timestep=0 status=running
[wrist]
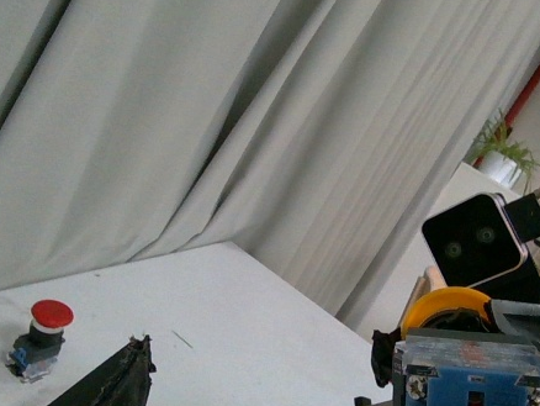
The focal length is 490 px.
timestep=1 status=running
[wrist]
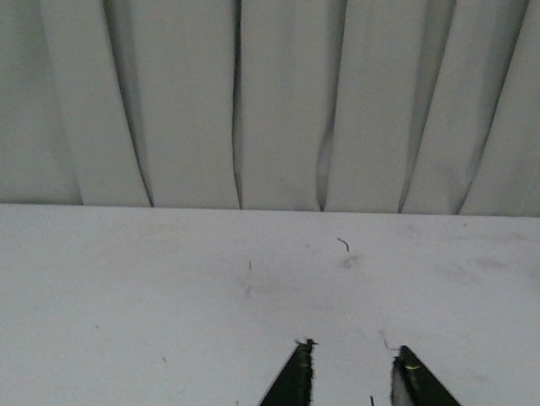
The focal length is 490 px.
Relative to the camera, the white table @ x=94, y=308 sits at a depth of 514 mm.
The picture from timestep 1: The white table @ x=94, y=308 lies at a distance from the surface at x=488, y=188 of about 522 mm.
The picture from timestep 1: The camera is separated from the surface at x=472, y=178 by 660 mm.
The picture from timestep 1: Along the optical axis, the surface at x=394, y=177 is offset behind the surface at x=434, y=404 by 580 mm.
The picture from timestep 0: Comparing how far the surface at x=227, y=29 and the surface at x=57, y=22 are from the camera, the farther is the surface at x=227, y=29.
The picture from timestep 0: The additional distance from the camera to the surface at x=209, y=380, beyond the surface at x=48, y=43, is 201 mm.
